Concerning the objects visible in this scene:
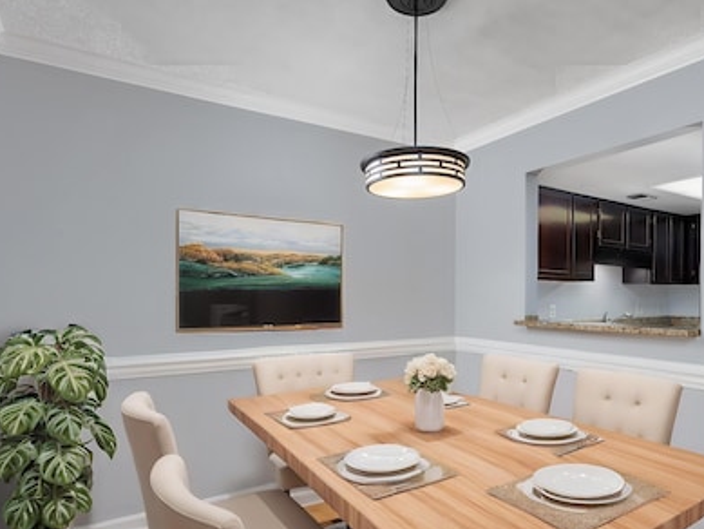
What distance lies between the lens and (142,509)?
2.84 metres

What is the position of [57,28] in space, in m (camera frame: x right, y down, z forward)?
(-1.37, -1.10, 2.62)

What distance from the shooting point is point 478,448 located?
155 centimetres

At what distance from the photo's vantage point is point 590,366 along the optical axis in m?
2.82

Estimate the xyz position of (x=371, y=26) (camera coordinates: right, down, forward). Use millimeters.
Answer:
(113, -1105, 2405)

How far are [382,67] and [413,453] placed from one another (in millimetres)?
2165

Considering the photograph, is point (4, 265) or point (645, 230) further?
point (645, 230)

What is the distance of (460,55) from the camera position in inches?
104

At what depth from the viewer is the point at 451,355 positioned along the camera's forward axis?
3.98m

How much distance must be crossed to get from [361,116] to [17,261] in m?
2.21

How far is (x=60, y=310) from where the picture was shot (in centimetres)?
273

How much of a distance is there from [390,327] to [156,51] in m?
2.24

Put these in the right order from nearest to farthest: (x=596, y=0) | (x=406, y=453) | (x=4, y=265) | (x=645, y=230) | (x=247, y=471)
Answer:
1. (x=406, y=453)
2. (x=596, y=0)
3. (x=4, y=265)
4. (x=247, y=471)
5. (x=645, y=230)

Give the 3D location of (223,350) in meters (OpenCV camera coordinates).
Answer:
(-0.78, 0.55, 3.12)

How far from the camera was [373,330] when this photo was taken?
3651 millimetres

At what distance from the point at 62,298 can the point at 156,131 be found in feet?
3.47

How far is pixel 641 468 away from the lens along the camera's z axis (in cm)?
131

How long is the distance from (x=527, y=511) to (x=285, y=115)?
9.57ft

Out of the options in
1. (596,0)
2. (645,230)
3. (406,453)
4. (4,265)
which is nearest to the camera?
(406,453)

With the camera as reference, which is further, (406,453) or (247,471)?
(247,471)

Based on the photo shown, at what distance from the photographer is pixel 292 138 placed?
343cm

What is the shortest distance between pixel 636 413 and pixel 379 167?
4.83 ft

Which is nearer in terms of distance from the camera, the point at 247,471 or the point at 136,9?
the point at 136,9
